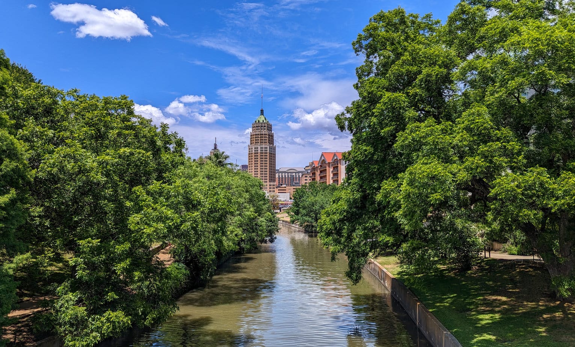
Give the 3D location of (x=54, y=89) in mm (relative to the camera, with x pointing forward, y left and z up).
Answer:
(20875, 12142, 4350)

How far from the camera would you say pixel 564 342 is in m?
15.4

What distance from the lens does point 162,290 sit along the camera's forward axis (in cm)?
1930

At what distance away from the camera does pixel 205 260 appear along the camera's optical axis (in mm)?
29984

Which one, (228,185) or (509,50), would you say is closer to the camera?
(509,50)

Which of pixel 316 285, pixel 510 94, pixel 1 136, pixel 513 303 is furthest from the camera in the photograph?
pixel 316 285

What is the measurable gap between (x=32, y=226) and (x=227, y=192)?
15.4 meters

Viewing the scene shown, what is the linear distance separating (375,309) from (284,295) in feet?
25.8

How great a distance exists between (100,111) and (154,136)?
375cm

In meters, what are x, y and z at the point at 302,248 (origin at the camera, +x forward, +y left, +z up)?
(66.00, -2.41, -12.33)

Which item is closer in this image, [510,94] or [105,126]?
[510,94]

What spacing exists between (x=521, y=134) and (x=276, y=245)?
184 ft

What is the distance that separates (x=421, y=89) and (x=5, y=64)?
19.1 m

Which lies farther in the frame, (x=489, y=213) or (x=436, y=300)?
(x=436, y=300)

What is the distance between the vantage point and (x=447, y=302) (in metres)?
23.0

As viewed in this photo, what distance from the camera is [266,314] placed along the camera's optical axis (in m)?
26.9

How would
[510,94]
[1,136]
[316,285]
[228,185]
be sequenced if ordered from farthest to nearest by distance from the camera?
1. [228,185]
2. [316,285]
3. [510,94]
4. [1,136]

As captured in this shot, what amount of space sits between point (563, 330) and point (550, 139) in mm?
7825

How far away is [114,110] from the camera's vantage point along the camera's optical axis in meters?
25.6

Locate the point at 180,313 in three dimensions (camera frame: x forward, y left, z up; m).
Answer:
(27.56, 7.36, -9.62)

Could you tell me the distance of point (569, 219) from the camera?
17125 mm

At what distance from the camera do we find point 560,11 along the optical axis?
19672 millimetres

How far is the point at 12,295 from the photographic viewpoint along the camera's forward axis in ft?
41.3
